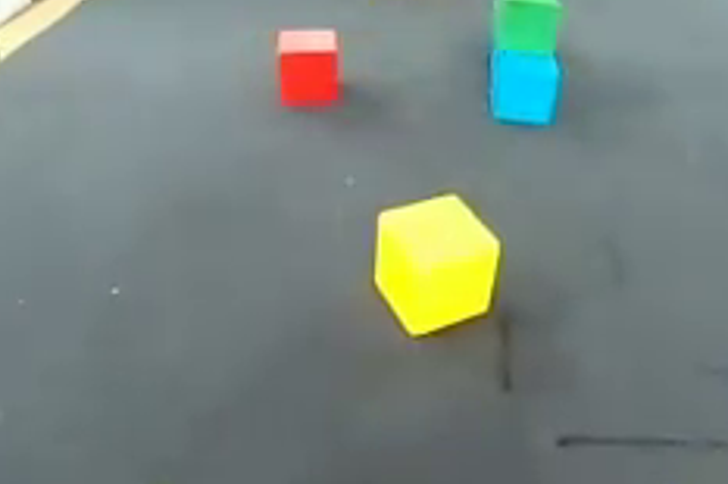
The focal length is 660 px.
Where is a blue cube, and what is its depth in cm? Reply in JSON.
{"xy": [526, 82], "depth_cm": 32.2}
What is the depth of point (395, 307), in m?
0.22
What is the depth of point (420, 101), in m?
0.34
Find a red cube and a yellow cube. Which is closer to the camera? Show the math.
Red cube: pixel (310, 51), depth ~ 31.7 cm
Yellow cube: pixel (435, 251), depth ~ 20.3 cm
Compare the depths: 20.3 < 31.7
Answer: yellow cube
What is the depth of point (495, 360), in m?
0.21
